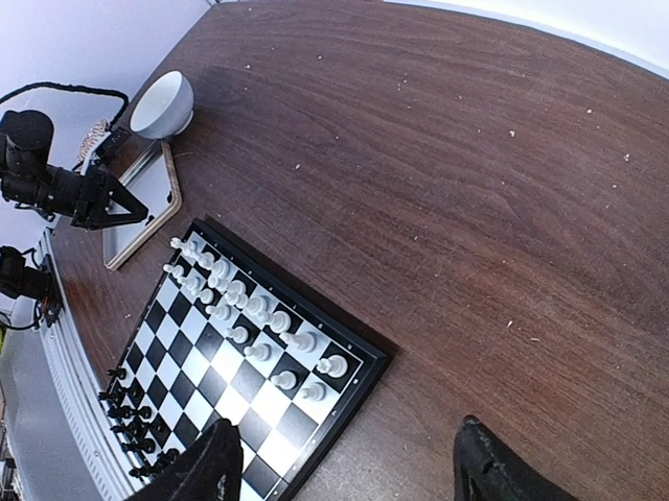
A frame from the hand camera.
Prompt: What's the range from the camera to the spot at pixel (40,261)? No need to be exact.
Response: about 26 inches

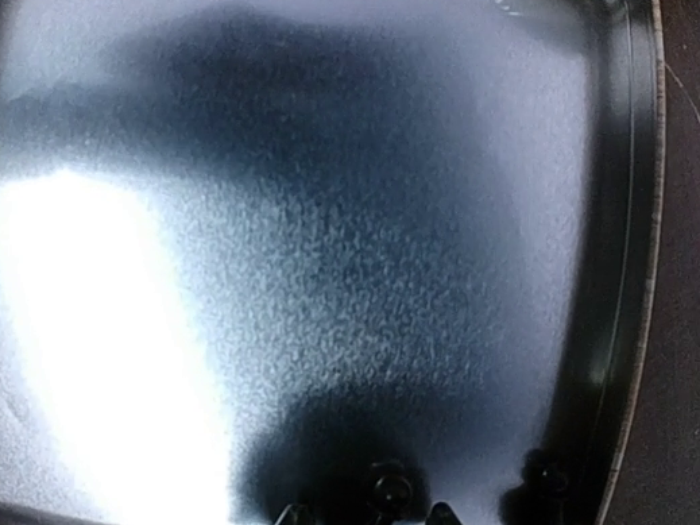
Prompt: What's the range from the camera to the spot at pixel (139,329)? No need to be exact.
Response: about 3 inches

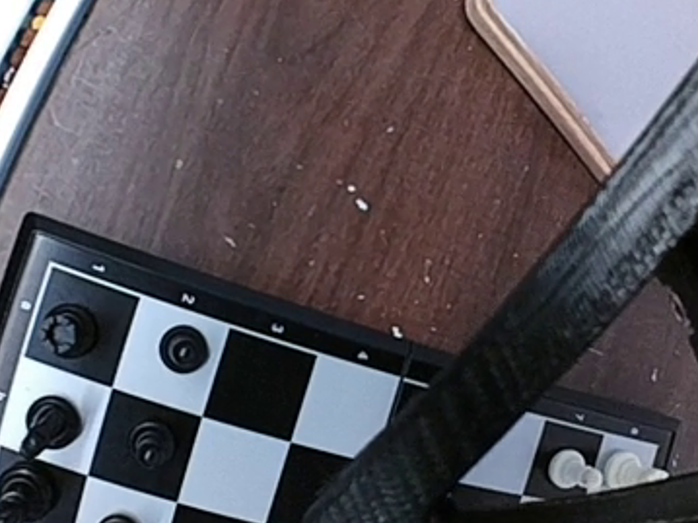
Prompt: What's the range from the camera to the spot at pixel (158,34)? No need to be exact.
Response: about 9 inches

